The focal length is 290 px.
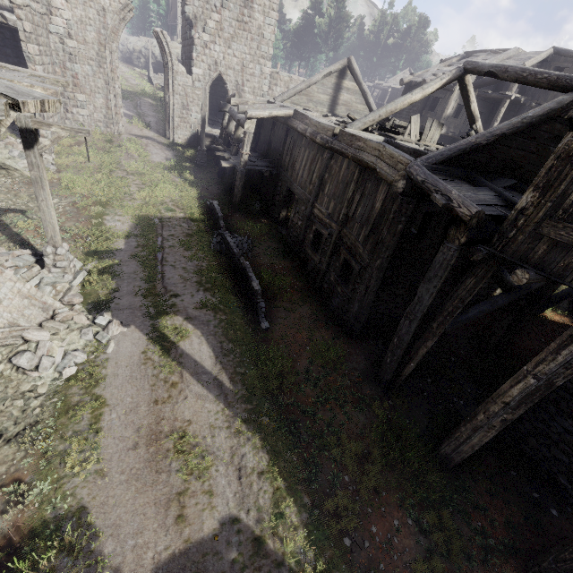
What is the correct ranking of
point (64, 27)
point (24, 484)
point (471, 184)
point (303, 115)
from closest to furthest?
1. point (24, 484)
2. point (471, 184)
3. point (303, 115)
4. point (64, 27)

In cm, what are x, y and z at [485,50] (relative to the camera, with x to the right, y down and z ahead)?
(1604, -1899, 2306)

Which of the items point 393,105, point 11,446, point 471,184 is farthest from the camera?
point 393,105

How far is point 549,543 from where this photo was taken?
638 centimetres

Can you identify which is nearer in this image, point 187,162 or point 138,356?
point 138,356

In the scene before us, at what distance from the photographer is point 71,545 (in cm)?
469

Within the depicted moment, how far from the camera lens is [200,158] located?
799 inches

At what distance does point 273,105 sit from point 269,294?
11.6 m

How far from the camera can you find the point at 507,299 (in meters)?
7.96

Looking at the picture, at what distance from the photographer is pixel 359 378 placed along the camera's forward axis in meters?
9.02

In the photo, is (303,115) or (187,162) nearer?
(303,115)

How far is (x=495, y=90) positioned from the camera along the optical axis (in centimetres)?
2250

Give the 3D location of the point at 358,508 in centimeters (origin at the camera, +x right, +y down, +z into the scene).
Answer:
(153, 470, 607)

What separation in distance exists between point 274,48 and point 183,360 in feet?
236

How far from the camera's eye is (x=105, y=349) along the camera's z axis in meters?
7.67

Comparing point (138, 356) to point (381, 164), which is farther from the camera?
point (381, 164)

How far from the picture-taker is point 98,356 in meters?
7.49

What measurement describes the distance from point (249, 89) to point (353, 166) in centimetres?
1849

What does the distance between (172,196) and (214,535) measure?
15013mm

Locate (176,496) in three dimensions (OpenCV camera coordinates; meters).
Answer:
(-2.14, 4.09, 5.58)

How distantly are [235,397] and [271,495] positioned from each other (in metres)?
2.35

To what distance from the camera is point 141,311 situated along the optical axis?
9.03 meters

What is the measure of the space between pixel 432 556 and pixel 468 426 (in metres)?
2.73
